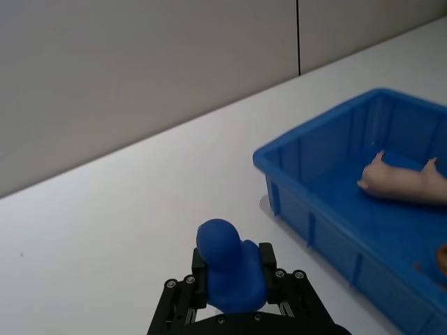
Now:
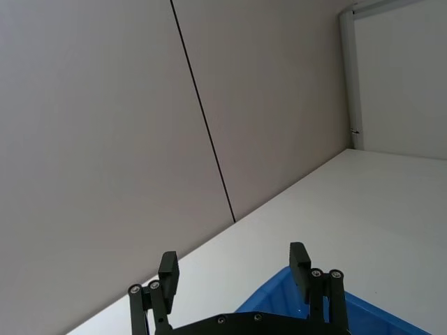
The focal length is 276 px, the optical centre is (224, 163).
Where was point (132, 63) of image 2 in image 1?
out of view
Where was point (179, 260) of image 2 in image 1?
[239, 99]
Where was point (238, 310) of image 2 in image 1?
[318, 115]
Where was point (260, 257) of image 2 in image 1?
[328, 102]
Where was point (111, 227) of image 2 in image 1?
[176, 43]
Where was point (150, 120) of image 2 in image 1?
out of view
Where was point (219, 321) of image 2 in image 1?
on the gripper
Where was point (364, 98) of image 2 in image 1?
out of view
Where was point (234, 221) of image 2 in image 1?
[299, 74]
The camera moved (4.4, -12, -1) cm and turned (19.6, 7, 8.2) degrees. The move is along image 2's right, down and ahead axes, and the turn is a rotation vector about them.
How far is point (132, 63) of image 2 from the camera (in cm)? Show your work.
Same point in image 1: out of view, so can't triangulate
Depth by eye ≈ 42.0 cm
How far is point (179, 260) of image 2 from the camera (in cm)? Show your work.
Same point in image 1: (239, 99)
Lens distortion: small
Without the rotation = (239, 99) rotated by (-19.6, -7, -8.2) degrees = (203, 195)
Disparity in y = 195 - 260 = -65 px
Pixels from centre = 195 - 163 = 32 px
Depth = (focal length * move down - pixels from centre * move ahead) / disparity = (276 * (-12) - 32 * (-1)) / (-65) = (-3312 - (-32)) / (-65) = -3280 / (-65) = 50.5 cm
